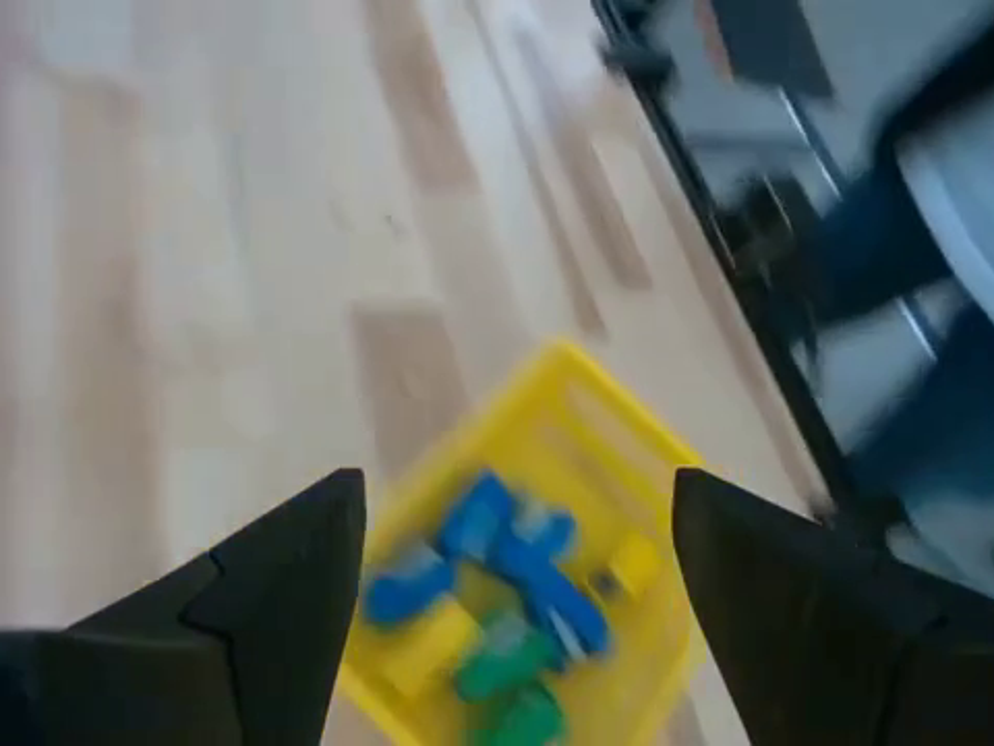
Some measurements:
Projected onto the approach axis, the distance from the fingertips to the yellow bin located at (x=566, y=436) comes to 17.7cm.
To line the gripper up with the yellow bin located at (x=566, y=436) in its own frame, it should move 3.6cm right and 7.1cm down.
